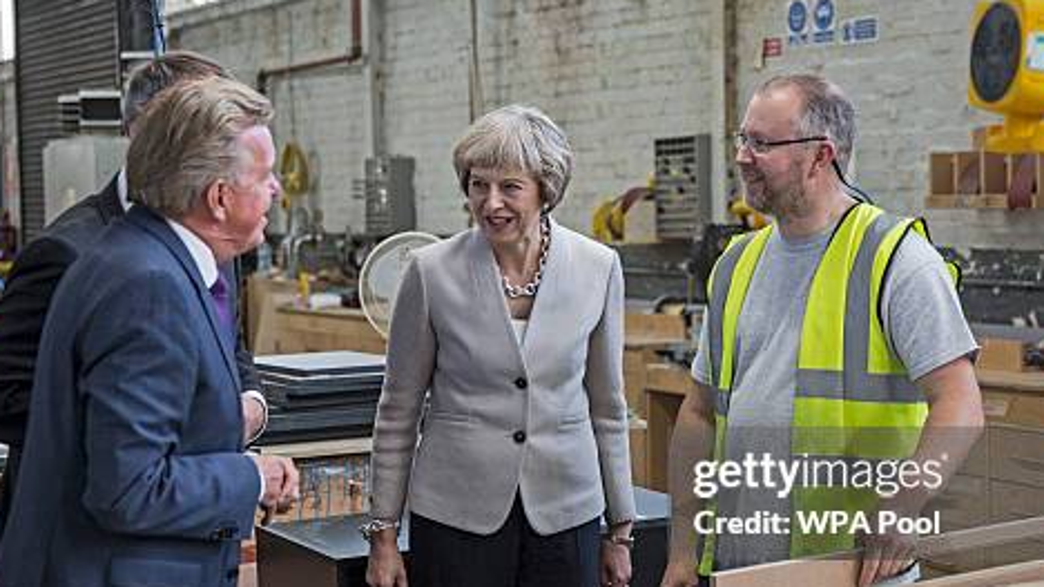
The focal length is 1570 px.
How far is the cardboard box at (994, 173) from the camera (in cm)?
517.2
